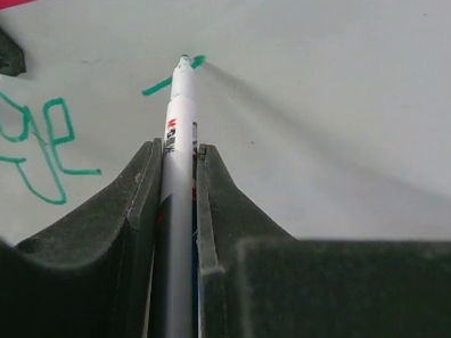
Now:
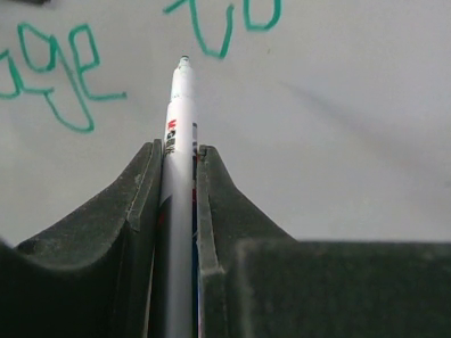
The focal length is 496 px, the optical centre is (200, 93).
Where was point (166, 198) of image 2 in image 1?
on the gripper
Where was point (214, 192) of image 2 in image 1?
on the gripper
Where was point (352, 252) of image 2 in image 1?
on the gripper
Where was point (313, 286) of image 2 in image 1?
on the gripper
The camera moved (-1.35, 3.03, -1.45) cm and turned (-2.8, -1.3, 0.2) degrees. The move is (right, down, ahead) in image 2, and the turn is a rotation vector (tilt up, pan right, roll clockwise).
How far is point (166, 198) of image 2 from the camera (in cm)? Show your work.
In image 1: it moves with the camera, so can't triangulate
Depth ≈ 11.8 cm
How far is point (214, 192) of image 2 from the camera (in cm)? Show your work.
In image 1: it moves with the camera, so can't triangulate
Depth ≈ 10.3 cm
